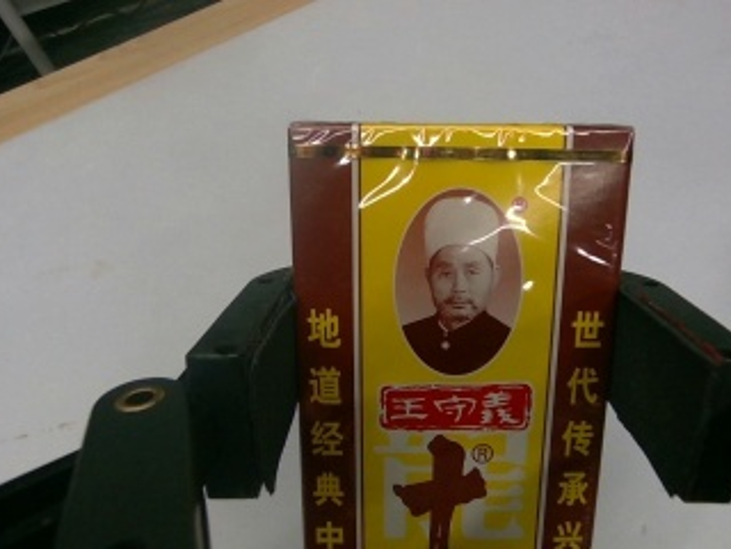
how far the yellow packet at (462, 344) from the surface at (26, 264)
21.9 centimetres.

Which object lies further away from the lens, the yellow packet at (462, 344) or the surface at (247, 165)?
The surface at (247, 165).

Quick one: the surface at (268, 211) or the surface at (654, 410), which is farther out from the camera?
The surface at (268, 211).

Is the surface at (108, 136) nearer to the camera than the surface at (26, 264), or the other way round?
The surface at (26, 264).

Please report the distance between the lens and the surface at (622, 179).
7.9 centimetres.

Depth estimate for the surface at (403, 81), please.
27.7 centimetres.

